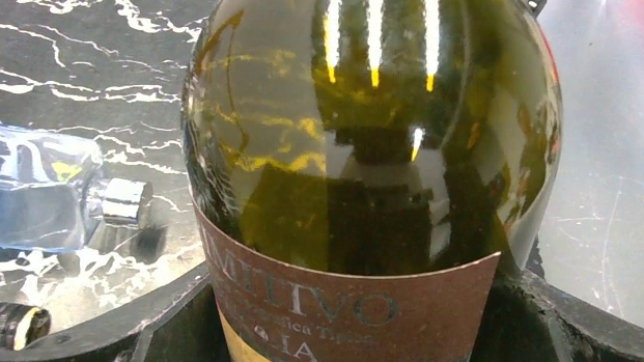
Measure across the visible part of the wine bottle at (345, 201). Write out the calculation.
Physical size ≈ 6.8 cm
Endpoints: (194, 201), (546, 201)
Size in the image = 546 − 194 = 352 px
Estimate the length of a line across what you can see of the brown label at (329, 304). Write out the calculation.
Physical size ≈ 5.4 cm
Endpoints: (214, 288), (477, 326)
Size in the image = √((477 − 214)² + (326 − 288)²) = 266 px
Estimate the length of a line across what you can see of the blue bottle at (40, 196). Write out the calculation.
Physical size ≈ 7.7 cm
Endpoints: (33, 248), (49, 132)
Size in the image = √((49 − 33)² + (248 − 132)²) = 117 px
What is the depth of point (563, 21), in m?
0.61
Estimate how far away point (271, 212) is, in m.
0.07
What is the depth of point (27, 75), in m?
0.38
